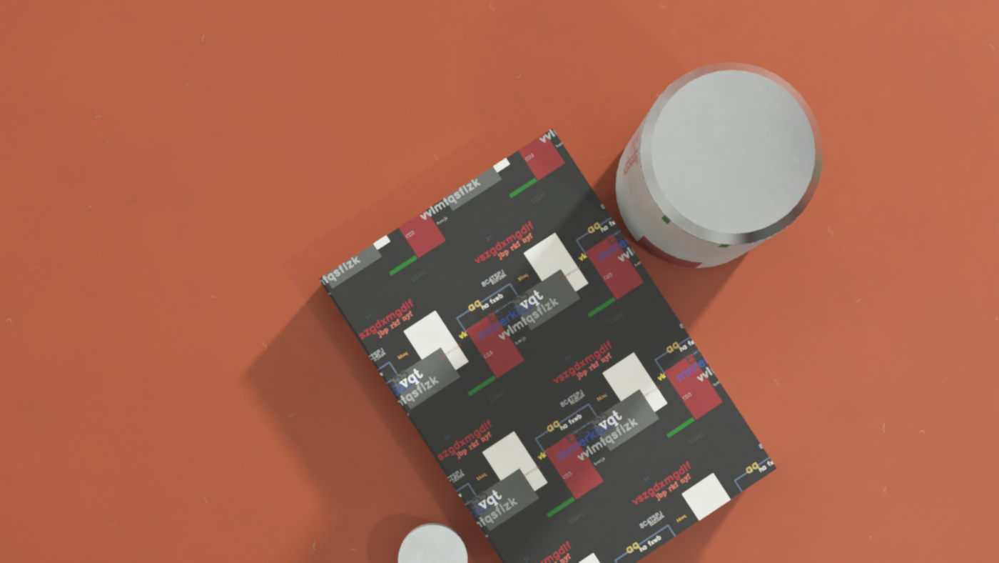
Query: So how far away from us is the can seen at (718, 165) in this picture (cm)? Leave out the unit.
Result: 74.5
Query: Report the depth value at the book seen at (546, 367). Measure in cm. Leave out the unit.
Result: 82.1
Query: Taking depth into account, what's the distance between the can seen at (718, 165) and the book seen at (546, 367) (cm)? Leave out the unit.
Result: 13.2
Query: is the point at (193, 481) closer than 200 centimeters to the camera
Yes or no?
Result: Yes
